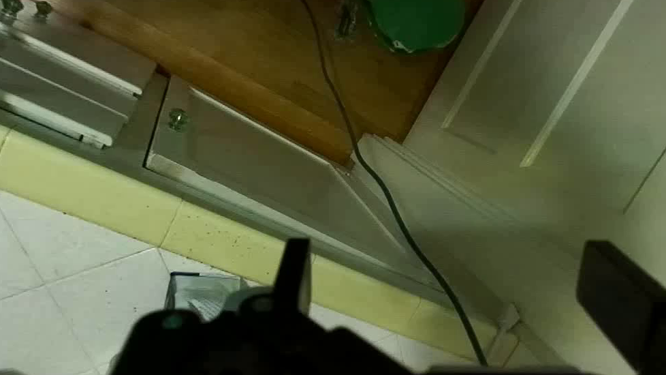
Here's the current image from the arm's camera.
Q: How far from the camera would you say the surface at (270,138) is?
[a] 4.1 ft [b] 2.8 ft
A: a
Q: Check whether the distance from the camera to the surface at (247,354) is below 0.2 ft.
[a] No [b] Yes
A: a
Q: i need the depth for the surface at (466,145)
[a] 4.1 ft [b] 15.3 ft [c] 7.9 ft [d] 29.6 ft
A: a
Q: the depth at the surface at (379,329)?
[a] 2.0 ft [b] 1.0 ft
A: a
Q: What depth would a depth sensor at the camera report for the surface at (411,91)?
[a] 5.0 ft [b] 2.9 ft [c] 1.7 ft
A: a
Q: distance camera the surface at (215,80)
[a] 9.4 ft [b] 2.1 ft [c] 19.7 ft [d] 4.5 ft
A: d
